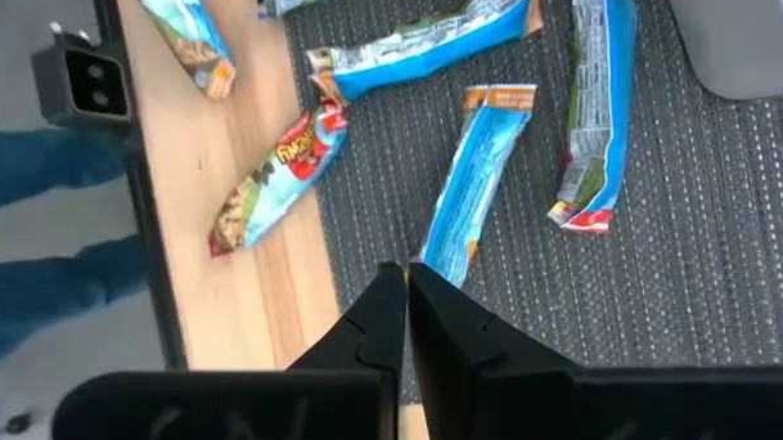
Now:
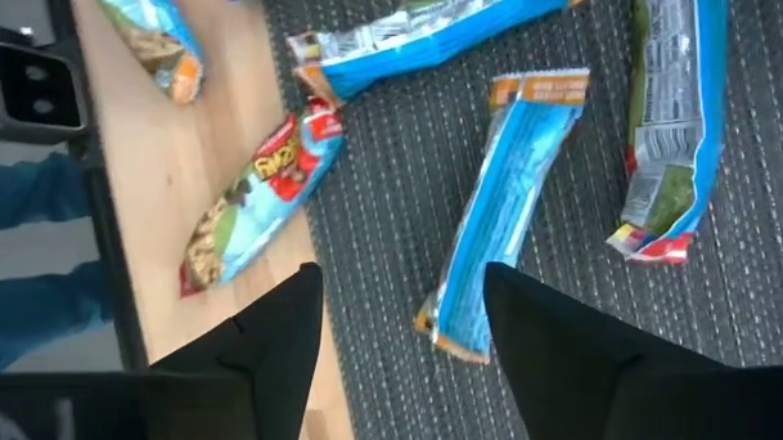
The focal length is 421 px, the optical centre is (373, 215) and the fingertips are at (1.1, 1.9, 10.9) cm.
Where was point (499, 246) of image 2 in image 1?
[467, 217]
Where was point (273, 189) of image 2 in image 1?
[291, 171]
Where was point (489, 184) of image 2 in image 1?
[460, 170]
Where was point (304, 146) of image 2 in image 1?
[317, 136]
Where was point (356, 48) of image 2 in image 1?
[361, 61]
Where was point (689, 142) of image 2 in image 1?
[606, 141]
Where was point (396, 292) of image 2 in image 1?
[387, 256]
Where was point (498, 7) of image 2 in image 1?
[471, 34]
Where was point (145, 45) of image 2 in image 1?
[188, 52]
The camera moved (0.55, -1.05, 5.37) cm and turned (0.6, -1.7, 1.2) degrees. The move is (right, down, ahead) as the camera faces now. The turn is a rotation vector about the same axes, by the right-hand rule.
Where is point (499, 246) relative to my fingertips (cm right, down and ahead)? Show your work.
Same point in image 1: (467, 217)
Lens distortion: small
Without the rotation = (467, 217) rotated by (-0.6, 1.7, -1.2) degrees = (480, 219)
Disparity in y = 219 − 246 = -27 px
Pixels from centre = 219 − 215 = 4 px
Depth = (focal length × move down − pixels from centre × move ahead) ÷ disparity = (421 × (-1.05) − 4 × 5.37) ÷ (-27) = (-442.05 − 21.48) ÷ (-27) = -463.53 ÷ (-27) = 17.2 cm
Right of the camera = (x − centre x) × depth ÷ focal length = (499 − 373) × 17.2 ÷ 421 = 5.1 cm
Down from the camera = (y − centre y) × depth ÷ focal length = (246 − 215) × 17.2 ÷ 421 = 1.3 cm
Offset = (right, down, depth) − fingertips = (5.1, 1.3, 17.2) − (1.1, 1.9, 10.9) = (4.0, -0.6, 6.3) cm
Between the fingers? no
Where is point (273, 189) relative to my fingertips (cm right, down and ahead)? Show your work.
Same point in image 1: (291, 171)
Lens distortion: small
Without the rotation = (291, 171) rotated by (-0.6, 1.7, -1.2) degrees = (303, 177)
Disparity in x = 303 − 273 = 30 px
Pixels from centre = 303 − 373 = -70 px
Depth = (focal length × move right − pixels from centre × move ahead) ÷ disparity = (421 × 0.55 − (-70) × 5.37) ÷ 30 = (231.55 − (-375.9)) ÷ 30 = 607.45 ÷ 30 = 20.2 cm
Right of the camera = (x − centre x) × depth ÷ focal length = (273 − 373) × 20.2 ÷ 421 = -4.8 cm
Down from the camera = (y − centre y) × depth ÷ focal length = (189 − 215) × 20.2 ÷ 421 = -1.2 cm
Offset = (right, down, depth) − fingertips = (-4.8, -1.2, 20.2) − (1.1, 1.9, 10.9) = (-5.9, -3.1, 9.3) cm
Between the fingers? no
